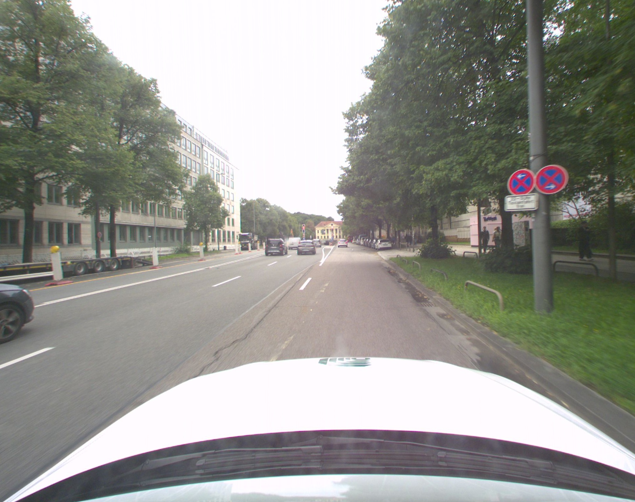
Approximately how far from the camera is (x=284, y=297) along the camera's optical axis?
28.0ft

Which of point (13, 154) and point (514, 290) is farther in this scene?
point (13, 154)

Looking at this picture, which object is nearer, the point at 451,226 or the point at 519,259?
the point at 519,259

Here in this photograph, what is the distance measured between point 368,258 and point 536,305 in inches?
768

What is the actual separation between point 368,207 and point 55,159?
29955 mm

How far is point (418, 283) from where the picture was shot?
975 cm

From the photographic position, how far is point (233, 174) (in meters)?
78.3

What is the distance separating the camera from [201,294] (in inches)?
364

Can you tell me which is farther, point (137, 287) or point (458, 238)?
point (458, 238)

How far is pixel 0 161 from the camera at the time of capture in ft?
52.9

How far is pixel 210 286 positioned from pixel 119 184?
65.8 ft

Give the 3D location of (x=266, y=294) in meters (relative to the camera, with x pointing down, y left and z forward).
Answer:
(1.19, 1.38, 8.99)

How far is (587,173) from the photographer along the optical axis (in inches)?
258

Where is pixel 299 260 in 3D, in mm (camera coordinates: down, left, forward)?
(690, 1274, 23691)

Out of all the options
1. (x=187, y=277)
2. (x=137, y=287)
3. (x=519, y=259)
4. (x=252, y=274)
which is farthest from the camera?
(x=252, y=274)

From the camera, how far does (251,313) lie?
22.1ft

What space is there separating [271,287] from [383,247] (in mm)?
30719

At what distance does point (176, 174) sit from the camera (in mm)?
27083

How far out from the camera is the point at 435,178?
25.9 feet

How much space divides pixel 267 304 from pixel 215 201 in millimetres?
41269

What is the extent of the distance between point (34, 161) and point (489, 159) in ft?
69.6

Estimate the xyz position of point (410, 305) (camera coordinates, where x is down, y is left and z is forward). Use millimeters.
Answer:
(1237, -2159, 7230)

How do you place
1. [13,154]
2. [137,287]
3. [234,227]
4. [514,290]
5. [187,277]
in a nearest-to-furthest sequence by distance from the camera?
1. [514,290]
2. [137,287]
3. [187,277]
4. [13,154]
5. [234,227]
